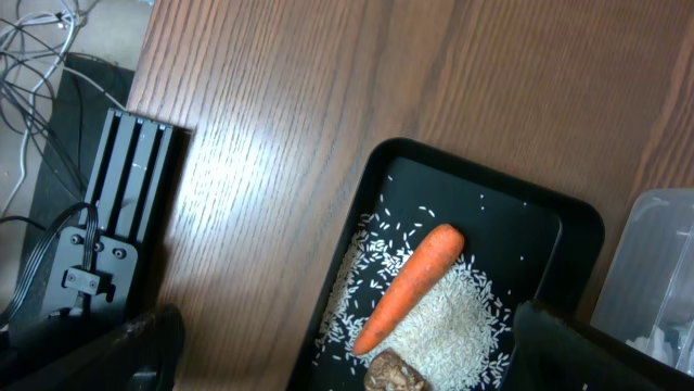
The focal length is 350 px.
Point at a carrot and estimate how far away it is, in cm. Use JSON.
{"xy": [432, 260], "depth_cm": 27.7}
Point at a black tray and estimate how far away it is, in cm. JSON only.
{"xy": [534, 229], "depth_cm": 29.8}
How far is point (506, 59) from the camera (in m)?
0.29
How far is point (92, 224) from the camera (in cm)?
27.1
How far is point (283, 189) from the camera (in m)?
0.31
